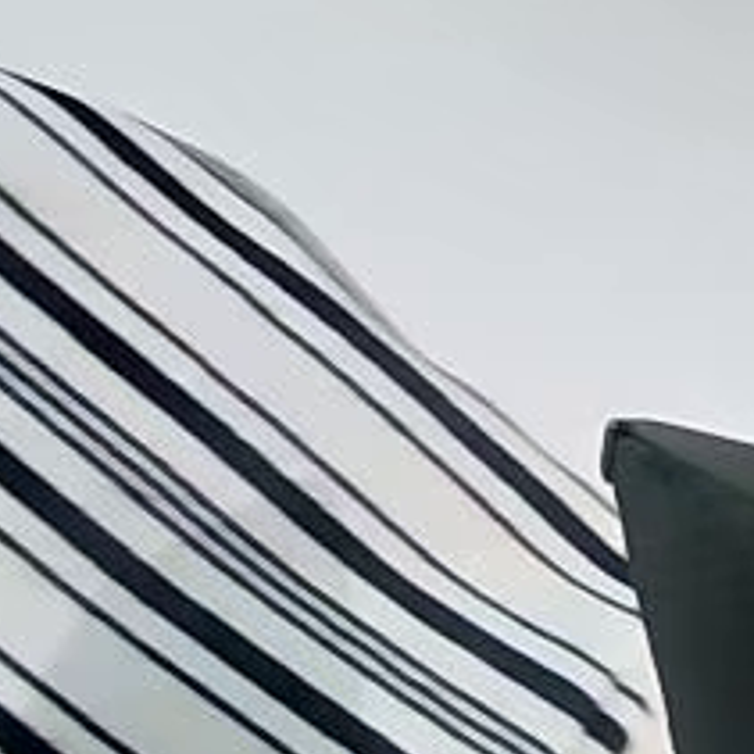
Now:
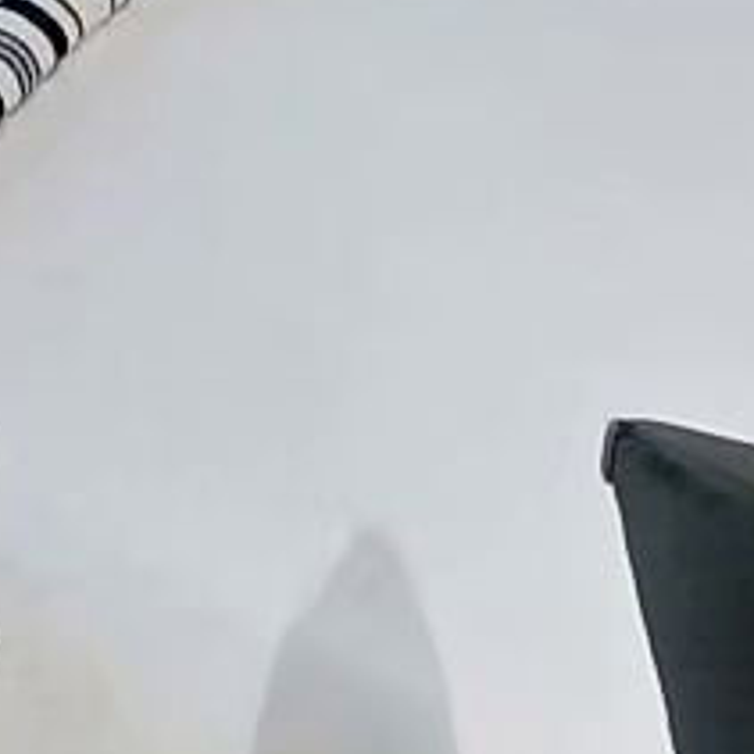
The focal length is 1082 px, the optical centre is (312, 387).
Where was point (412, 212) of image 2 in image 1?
out of view
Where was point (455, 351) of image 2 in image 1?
out of view
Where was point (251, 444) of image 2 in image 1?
out of view
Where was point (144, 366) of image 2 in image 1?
out of view
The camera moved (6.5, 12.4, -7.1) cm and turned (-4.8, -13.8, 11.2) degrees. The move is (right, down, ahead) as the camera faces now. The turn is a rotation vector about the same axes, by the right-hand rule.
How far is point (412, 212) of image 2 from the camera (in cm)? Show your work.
Same point in image 1: out of view, so can't triangulate
Estimated depth ≈ 17.5 cm
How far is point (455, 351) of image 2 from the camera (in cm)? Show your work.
Same point in image 1: out of view, so can't triangulate
Estimated depth ≈ 16.2 cm
